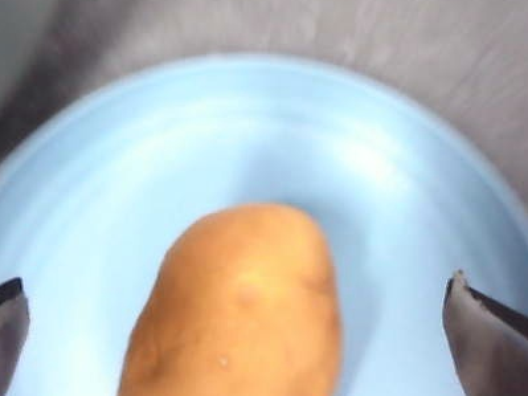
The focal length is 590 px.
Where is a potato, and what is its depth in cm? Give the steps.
Pixel: (232, 360)
Edges: (127, 351), (340, 351)
Size in pixels = 340 - 127 = 213 px
Actual size ≈ 5.9 cm
Depth = focal length × actual size / size in pixels = 590 × 5.9 / 213 = 16.3 cm
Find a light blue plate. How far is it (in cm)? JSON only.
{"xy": [199, 135], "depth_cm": 22.7}
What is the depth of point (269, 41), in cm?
24.7
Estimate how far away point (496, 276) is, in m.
0.204
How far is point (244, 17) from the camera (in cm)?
25.1
